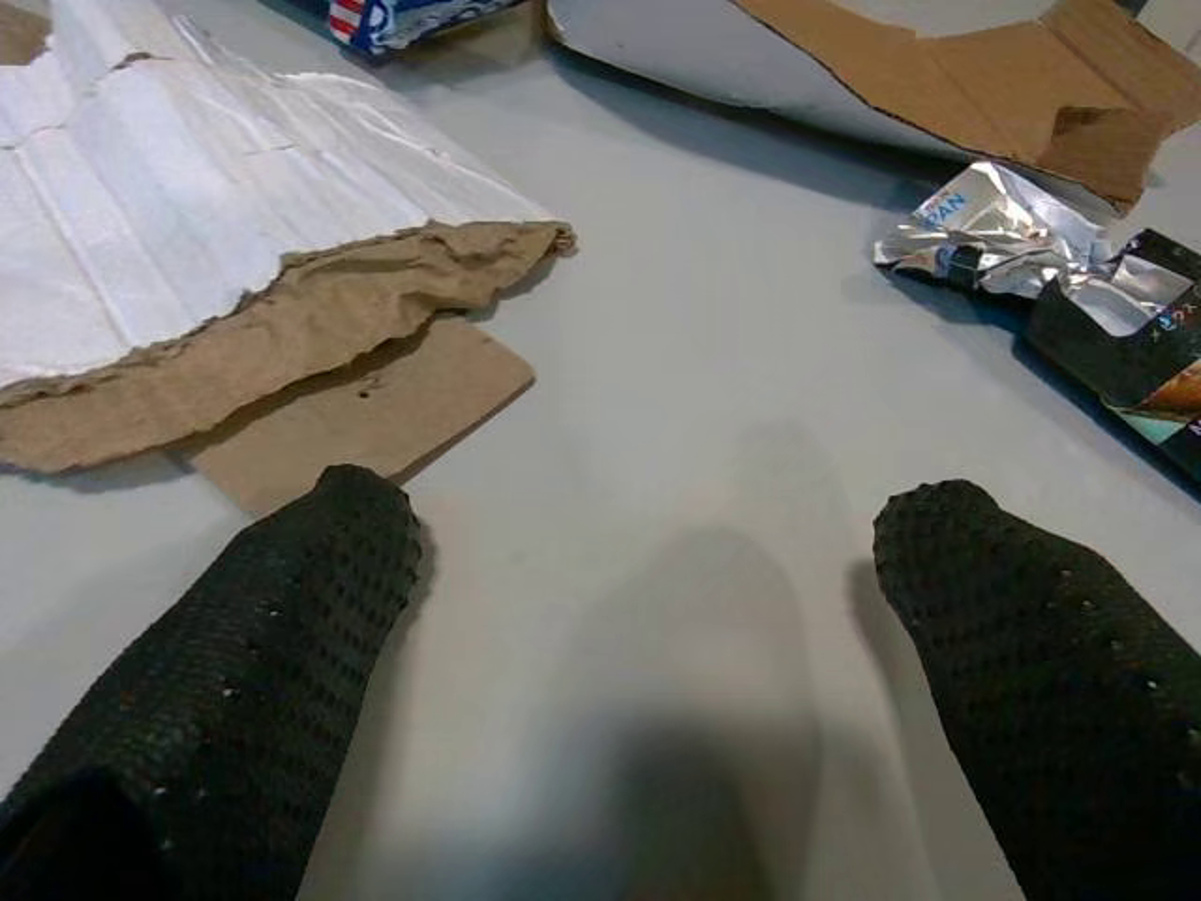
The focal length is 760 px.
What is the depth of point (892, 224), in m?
0.200
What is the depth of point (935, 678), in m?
0.092
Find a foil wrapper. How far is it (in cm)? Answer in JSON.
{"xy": [995, 235], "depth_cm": 18.1}
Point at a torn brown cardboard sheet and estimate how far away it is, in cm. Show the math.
Position in the image: (385, 413)
Endpoints: (222, 489), (513, 355)
Apparent size = sqrt((513 - 222)^2 + (489 - 355)^2) = 320 px
True size: about 5.2 cm
Distance from the camera = focal length * true size / apparent size = 760 * 5.2 / 320 = 12.3 cm
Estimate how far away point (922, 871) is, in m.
0.089
